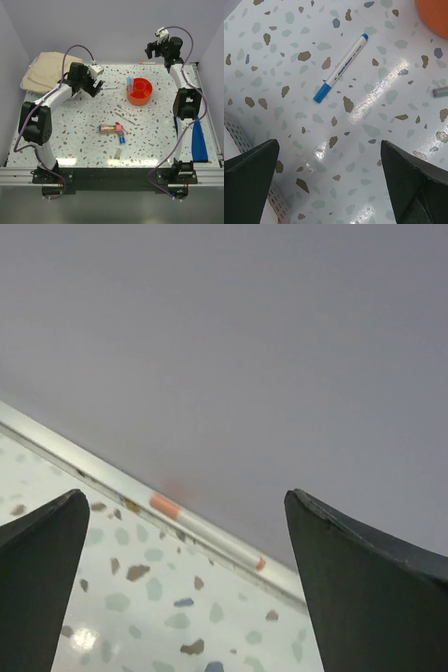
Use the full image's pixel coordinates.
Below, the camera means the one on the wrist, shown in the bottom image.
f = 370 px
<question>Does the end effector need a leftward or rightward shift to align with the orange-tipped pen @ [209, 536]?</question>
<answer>right</answer>
